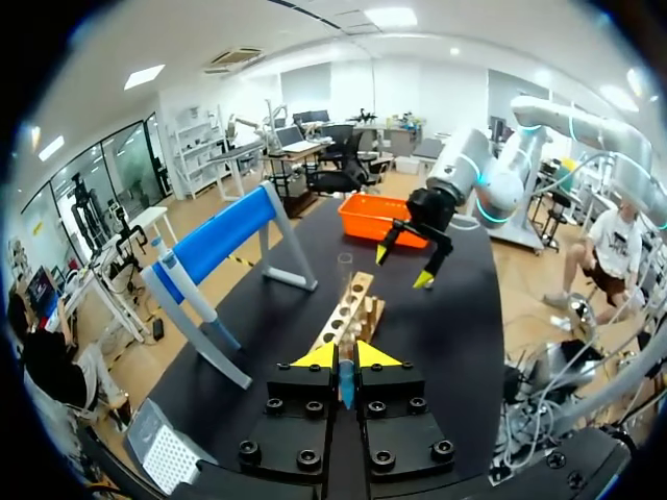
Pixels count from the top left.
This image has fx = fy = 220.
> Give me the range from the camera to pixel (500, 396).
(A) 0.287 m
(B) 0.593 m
(A)
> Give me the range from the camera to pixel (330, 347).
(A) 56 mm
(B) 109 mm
(B)
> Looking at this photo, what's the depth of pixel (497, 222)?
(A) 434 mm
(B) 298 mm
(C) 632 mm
(A)
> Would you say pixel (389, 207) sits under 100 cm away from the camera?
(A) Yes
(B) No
(A)
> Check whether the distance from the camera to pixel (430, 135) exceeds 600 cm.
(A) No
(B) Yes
(A)
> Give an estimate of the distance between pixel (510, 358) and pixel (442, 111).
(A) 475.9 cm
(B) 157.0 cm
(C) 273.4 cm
(A)
